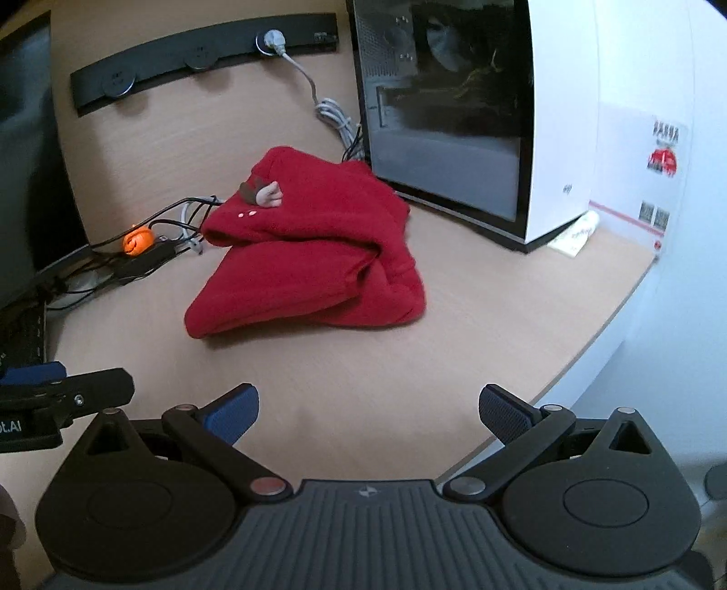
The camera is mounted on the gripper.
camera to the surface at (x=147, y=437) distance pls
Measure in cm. 7.3 cm
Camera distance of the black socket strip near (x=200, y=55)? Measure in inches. 15.5 in
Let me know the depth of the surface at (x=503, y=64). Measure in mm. 301 mm
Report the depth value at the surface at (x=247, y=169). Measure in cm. 56.6 cm
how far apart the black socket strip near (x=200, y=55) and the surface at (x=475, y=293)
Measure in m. 0.530 m
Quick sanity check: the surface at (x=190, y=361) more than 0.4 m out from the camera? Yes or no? no
